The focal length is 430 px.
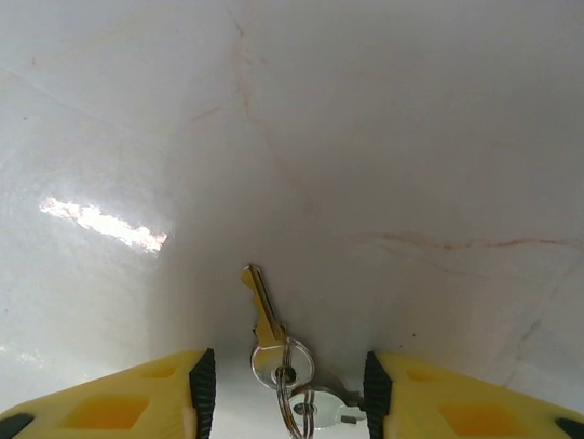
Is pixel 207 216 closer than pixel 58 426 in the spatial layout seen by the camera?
No

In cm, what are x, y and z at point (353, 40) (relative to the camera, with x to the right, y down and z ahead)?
(1.0, -3.0, 7.1)

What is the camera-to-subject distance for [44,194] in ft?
0.281

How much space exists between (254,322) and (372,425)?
3.3 centimetres

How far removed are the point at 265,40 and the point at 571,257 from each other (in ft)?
0.230

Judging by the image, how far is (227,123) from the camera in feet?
0.255

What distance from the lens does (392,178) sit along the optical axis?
0.259 ft

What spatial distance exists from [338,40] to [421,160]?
0.084 feet

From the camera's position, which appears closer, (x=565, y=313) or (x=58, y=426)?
(x=58, y=426)

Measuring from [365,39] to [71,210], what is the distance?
0.217 feet

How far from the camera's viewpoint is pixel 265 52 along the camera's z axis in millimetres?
73

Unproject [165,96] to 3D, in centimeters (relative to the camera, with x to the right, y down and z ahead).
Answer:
(-2.3, -2.2, 7.7)

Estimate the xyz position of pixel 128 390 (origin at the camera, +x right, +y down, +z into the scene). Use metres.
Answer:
(-0.028, 0.029, 0.072)

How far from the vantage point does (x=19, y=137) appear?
82 millimetres

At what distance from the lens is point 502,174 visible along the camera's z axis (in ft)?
0.253

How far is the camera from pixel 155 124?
0.079 meters

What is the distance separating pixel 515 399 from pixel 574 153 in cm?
4.4

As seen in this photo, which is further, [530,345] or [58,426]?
[530,345]

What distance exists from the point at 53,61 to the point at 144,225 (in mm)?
35

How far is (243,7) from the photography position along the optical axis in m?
0.071

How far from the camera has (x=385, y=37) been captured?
7.1cm
